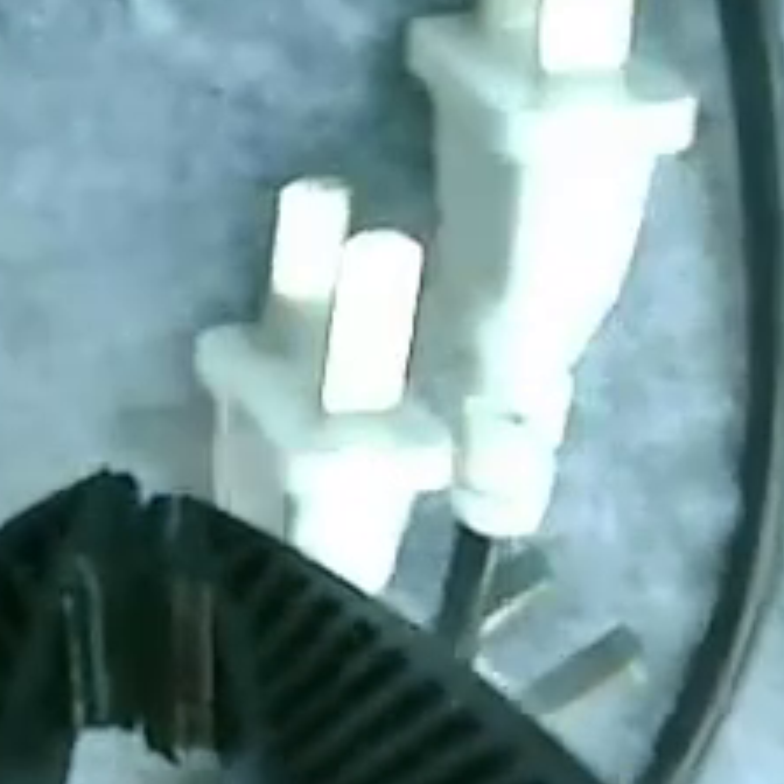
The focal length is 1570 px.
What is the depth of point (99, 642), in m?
0.112
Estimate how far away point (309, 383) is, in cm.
13.7
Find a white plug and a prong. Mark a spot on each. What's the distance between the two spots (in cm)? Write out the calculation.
White plug: at (323, 453), depth ~ 13.2 cm
Prong: at (379, 278), depth ~ 13.2 cm
Gap across the image ~ 1.5 cm
Depth gap = 13.2 - 13.2 = 0.0 cm
Straight-line distance = sqrt(gap across the image**2 + depth gap**2) = sqrt(1.5**2 + 0.0**2) = 1.5 cm
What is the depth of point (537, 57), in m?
0.123
